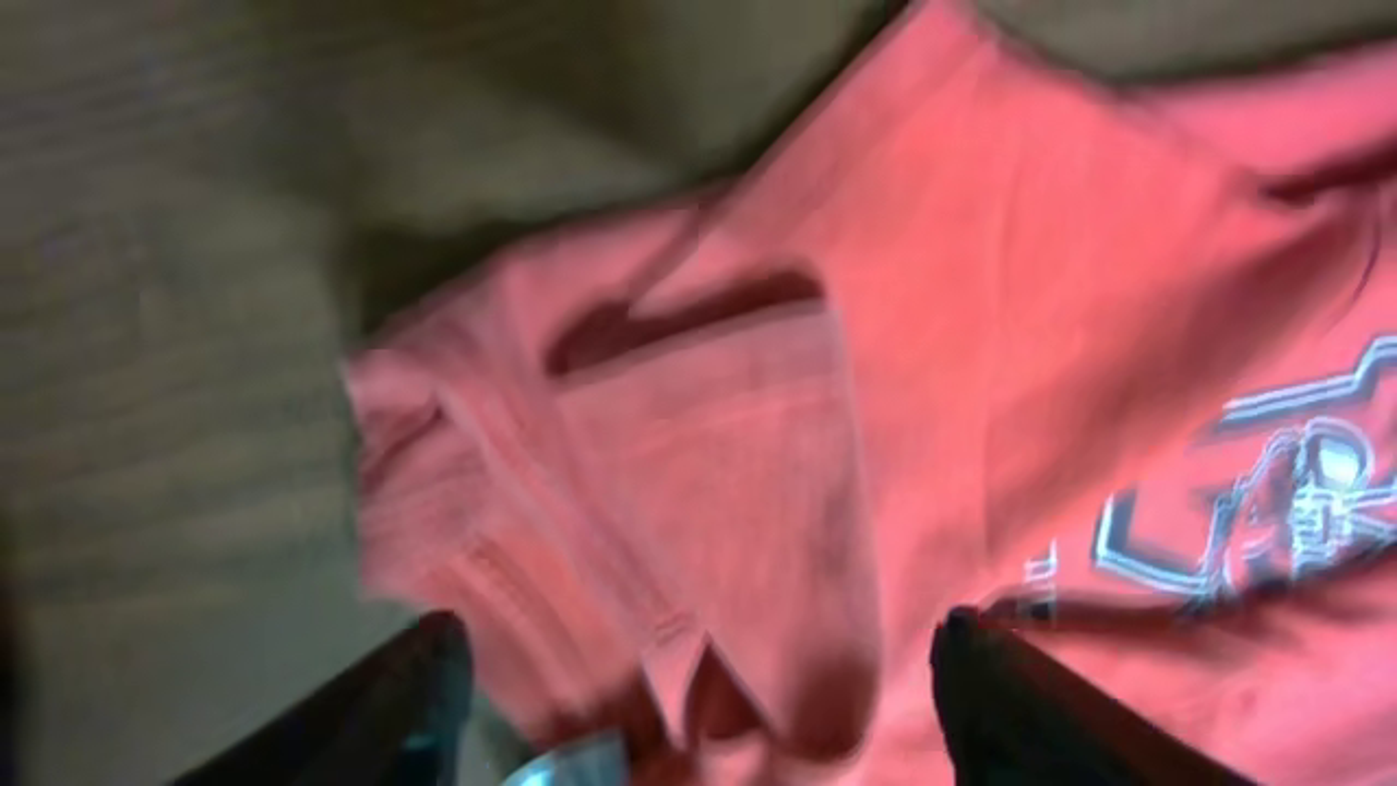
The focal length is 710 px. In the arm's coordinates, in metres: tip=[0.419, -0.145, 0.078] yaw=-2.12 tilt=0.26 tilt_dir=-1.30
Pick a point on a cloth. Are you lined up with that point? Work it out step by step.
Cloth: at (745, 426)
Spot straight below the gripper: (642, 452)
Offset right in the image ≈ 0.024 m
Offset up in the image ≈ 0.005 m
Image right, in the arm's axes = (cos(yaw), sin(yaw)) = (cos(-2.12), sin(-2.12)) = (-0.522, -0.853)
Image up, in the arm's axes = (-sin(yaw), cos(yaw)) = (0.853, -0.522)
Move = offset right × image right + offset up × image up = 0.024 × (-0.522, -0.853) + 0.005 × (0.853, -0.522) = (-0.008, -0.023) m
New position = tip + move = (0.419, -0.145) + (-0.008, -0.023) = (0.411, -0.168) m
Distance to move = √((-0.008)² + (-0.023)²) = 0.024 m
Lined up (within 0.02 m)? 0.024 ≥ 0.02, so no
